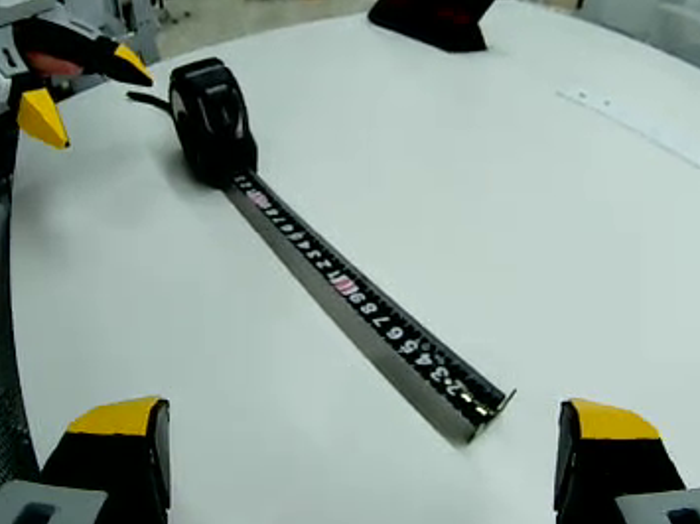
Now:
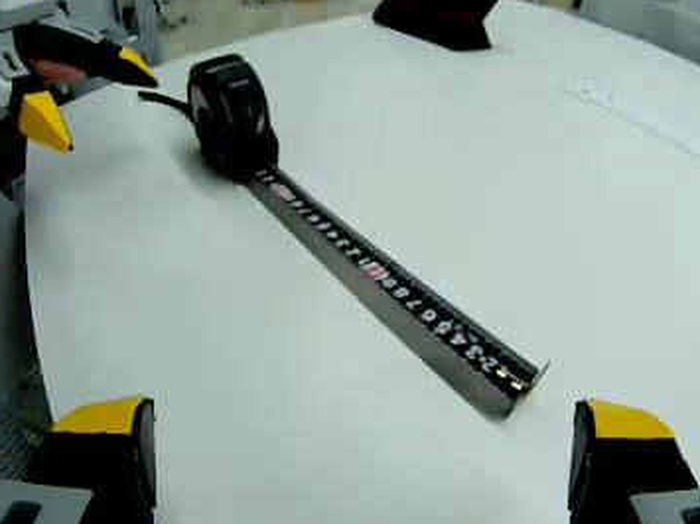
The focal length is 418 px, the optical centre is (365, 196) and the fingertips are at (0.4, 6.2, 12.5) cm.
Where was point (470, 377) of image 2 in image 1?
[434, 400]
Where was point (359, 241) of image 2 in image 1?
[331, 252]
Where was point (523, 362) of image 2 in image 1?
[490, 386]
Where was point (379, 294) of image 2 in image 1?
[346, 310]
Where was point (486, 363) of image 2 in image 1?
[451, 386]
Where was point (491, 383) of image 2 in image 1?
[455, 408]
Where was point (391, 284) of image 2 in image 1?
[359, 299]
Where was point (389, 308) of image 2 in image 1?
[356, 324]
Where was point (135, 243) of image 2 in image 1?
[115, 246]
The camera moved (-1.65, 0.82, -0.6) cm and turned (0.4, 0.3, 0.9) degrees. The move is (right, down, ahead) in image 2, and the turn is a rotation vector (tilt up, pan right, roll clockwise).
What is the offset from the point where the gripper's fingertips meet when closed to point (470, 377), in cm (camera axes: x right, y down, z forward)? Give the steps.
Match in image 1: (434, 400)
Lens distortion: too large to triangulate
Depth ≈ 17.1 cm
Right of the camera ≈ 4.7 cm
Down from the camera ≈ 8.1 cm
Offset = (right, down, depth) - fingertips = (4.7, 8.1, 17.1) - (0.4, 6.2, 12.5) = (4.3, 1.9, 4.6) cm
Between the fingers? no
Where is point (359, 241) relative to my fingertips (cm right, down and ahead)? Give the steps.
Match in image 1: (331, 252)
Lens distortion: small
Corrected for the turn = (331, 252) rotated by (-0.4, -0.3, -0.9) degrees = (330, 256)
Disparity in x = 330 - 359 = -29 px
Pixels from centre = 330 - 365 = -35 px
Depth = (focal length * move right - pixels from centre * move ahead) / disparity = (418 * (-1.65) - (-35) * (-0.6)) / (-29) = (-689.7 - 21) / (-29) = -710.7 / (-29) = 24.5 cm
Right of the camera = (x - centre x) * depth / focal length = (359 - 365) * 24.5 / 418 = -0.4 cm
Down from the camera = (y - centre y) * depth / focal length = (241 - 196) * 24.5 / 418 = 2.6 cm
Offset = (right, down, depth) - fingertips = (-0.4, 2.6, 24.5) - (0.4, 6.2, 12.5) = (-0.8, -3.6, 12.0) cm
Between the fingers? no
